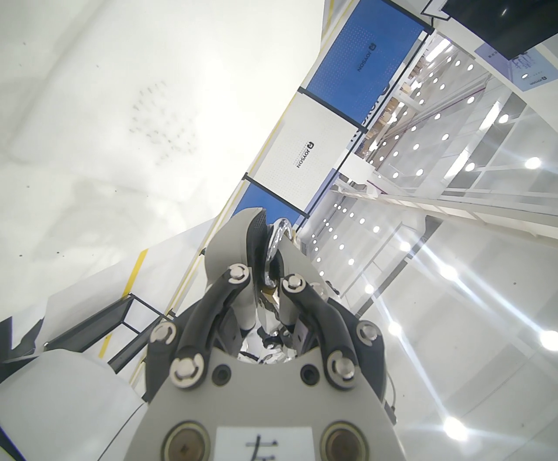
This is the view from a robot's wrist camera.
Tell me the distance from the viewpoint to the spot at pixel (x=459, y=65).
5.11 m
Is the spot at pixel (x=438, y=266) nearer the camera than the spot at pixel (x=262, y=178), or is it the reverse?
the spot at pixel (x=262, y=178)
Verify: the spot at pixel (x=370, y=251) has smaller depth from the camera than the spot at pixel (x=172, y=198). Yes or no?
no
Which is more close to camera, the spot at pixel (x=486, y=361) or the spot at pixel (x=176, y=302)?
the spot at pixel (x=176, y=302)
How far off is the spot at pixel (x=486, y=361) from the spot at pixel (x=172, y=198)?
8.18 m
